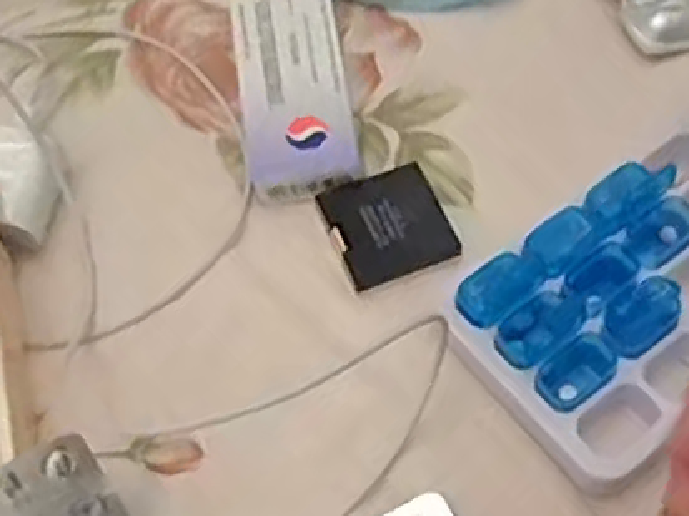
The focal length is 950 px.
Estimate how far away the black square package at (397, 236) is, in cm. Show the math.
Endpoints: (331, 241), (439, 202)
True span ≈ 4.8 cm
Apparent span = √((439 − 331)² + (241 − 202)²) = 115 px
Distance from the camera = focal length × true span / apparent span = 950 × 4.8 / 115 = 39.7 cm
